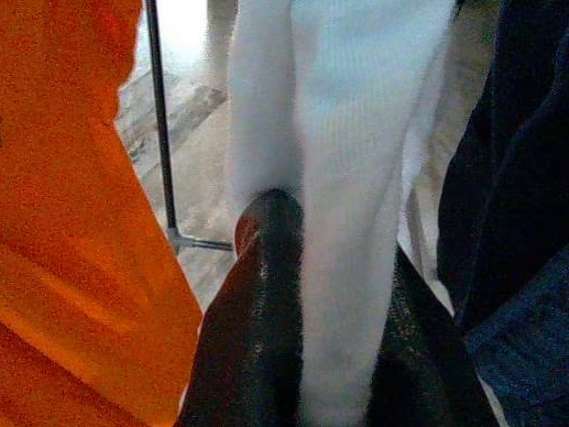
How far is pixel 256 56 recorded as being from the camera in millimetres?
78

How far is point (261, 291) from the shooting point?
0.061m

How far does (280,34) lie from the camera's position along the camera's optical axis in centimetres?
7.2

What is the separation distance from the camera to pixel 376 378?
0.058 metres

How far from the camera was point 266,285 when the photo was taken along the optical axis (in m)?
0.061

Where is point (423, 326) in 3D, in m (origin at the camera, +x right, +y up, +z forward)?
(0.019, -0.015, 0.061)

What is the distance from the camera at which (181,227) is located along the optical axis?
3.107 ft

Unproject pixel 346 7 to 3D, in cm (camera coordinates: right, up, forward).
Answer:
(0.8, 2.7, 5.7)

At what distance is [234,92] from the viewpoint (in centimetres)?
8.7

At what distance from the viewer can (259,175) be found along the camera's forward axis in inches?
3.72

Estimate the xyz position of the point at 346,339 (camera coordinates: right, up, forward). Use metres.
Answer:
(0.008, -0.016, 0.058)

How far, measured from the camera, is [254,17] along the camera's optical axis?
0.237ft
